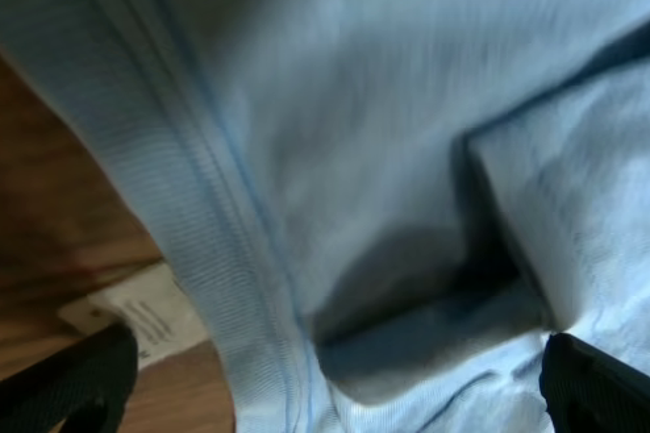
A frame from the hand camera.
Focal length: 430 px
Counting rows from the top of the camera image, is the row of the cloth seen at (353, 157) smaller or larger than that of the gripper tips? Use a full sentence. The row number is smaller for the cloth seen at (353, 157).
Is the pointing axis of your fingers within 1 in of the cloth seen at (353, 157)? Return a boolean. false
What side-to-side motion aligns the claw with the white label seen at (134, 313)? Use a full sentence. The arm's lateral step to align the jaws with the white label seen at (134, 313) is 4 cm to the left.
